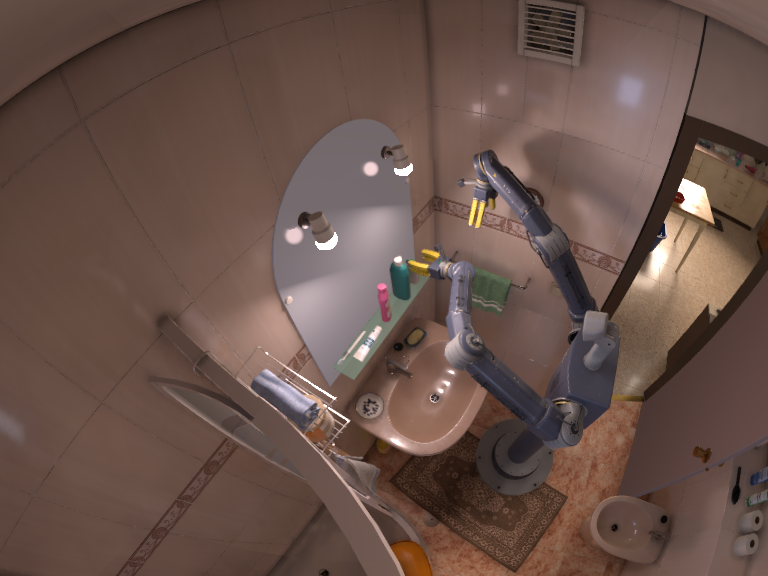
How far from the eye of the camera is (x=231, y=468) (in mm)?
998

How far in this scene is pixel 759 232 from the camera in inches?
111.14

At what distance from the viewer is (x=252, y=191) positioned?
732mm

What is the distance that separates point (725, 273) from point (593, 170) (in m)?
3.687

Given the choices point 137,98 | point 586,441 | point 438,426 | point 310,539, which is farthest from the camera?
point 586,441

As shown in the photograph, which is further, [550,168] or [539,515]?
[539,515]

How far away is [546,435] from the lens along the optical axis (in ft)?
3.082

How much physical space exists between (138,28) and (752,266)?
5.683 meters

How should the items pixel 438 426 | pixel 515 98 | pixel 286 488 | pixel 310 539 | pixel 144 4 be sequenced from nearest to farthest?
pixel 144 4, pixel 515 98, pixel 286 488, pixel 438 426, pixel 310 539

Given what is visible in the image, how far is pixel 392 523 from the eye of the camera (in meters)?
1.778

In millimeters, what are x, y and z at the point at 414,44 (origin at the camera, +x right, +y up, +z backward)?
(105, 841, -1000)

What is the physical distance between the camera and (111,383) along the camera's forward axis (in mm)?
554

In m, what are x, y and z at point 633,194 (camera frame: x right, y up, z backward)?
(0.900, 0.337, -1.005)

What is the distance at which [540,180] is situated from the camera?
1.218 metres

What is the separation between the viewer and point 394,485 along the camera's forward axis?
202.9cm

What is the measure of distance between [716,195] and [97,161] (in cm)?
594.5

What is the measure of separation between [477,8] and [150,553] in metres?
2.095

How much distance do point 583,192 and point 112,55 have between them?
4.667 feet

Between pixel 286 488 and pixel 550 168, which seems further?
pixel 286 488

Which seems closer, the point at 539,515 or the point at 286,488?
the point at 286,488

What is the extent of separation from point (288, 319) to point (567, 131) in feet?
3.681

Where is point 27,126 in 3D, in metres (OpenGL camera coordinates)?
(-0.523, 0.237, -0.277)

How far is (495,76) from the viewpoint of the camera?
1.021 meters
